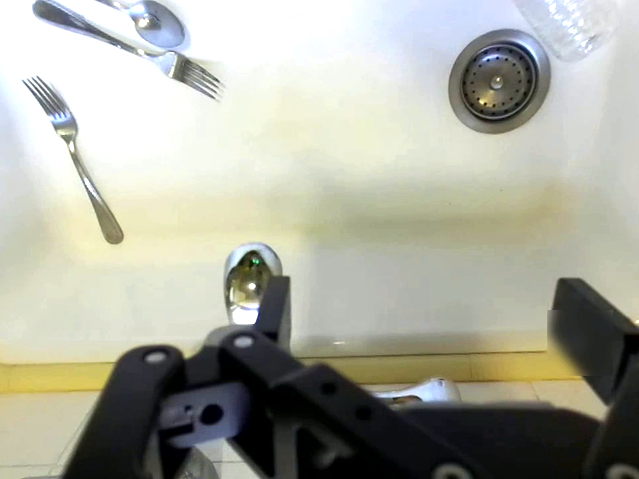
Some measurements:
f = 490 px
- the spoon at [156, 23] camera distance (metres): 0.52
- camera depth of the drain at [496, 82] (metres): 0.55
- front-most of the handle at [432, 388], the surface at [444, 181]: handle at [432, 388]
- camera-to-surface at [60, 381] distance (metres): 0.51
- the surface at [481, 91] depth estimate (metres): 0.56
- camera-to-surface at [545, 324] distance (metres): 0.50
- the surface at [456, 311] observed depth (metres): 0.53
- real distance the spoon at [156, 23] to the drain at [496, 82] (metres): 0.38
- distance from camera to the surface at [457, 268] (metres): 0.60
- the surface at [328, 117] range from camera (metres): 0.57
